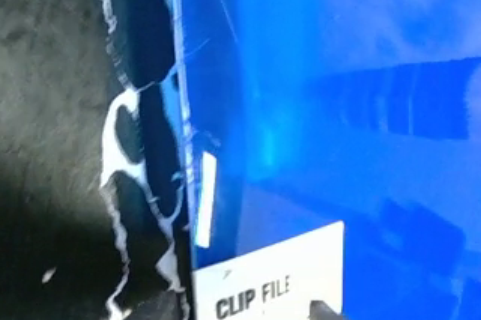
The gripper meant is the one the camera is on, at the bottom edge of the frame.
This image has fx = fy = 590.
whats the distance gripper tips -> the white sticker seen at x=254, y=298 Approx. 1.0 inches.
